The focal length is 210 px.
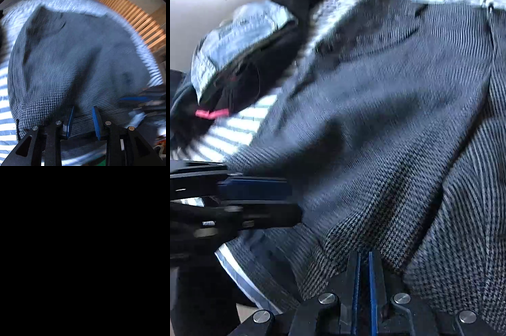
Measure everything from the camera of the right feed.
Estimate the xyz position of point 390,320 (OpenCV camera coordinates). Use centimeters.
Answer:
(1.7, 5.2, 5.7)

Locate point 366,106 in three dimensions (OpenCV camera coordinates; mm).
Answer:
(22, -52, 169)

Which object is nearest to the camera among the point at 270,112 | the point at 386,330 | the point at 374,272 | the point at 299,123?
the point at 386,330

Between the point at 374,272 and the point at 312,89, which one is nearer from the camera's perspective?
the point at 374,272

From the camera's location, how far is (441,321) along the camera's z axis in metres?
0.053

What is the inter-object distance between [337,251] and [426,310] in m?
0.066

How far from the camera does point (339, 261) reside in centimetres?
11.3

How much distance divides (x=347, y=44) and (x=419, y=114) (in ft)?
0.533

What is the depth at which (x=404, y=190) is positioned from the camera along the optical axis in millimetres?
113

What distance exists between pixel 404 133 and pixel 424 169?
4.2 centimetres

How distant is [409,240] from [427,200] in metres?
0.023

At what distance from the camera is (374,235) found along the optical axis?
11.1 cm

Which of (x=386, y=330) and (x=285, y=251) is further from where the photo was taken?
(x=285, y=251)

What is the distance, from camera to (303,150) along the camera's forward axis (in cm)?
17.9

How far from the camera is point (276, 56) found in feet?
1.026

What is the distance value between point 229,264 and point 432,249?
0.206 meters

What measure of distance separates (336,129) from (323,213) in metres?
0.072

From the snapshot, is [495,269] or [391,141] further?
[391,141]

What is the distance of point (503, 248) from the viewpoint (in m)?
0.075

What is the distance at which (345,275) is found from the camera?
0.089 m

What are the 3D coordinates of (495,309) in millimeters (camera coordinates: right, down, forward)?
(78, 68, 64)

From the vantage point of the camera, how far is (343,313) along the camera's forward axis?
0.206ft

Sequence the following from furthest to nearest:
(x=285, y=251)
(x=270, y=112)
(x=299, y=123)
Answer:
1. (x=270, y=112)
2. (x=299, y=123)
3. (x=285, y=251)
